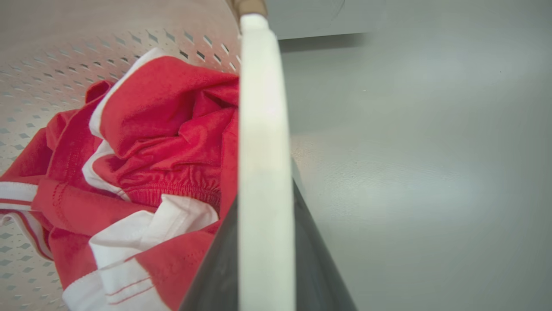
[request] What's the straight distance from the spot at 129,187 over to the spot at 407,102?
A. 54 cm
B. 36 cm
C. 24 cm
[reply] C.
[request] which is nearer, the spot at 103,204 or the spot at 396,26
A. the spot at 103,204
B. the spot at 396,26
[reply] A.
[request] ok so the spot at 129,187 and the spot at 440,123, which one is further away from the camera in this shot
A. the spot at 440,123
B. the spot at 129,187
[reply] A.
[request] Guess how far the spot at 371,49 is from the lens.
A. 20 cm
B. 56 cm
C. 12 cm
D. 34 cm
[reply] A.
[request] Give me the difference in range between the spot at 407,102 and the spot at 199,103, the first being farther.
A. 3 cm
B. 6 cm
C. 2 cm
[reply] A.
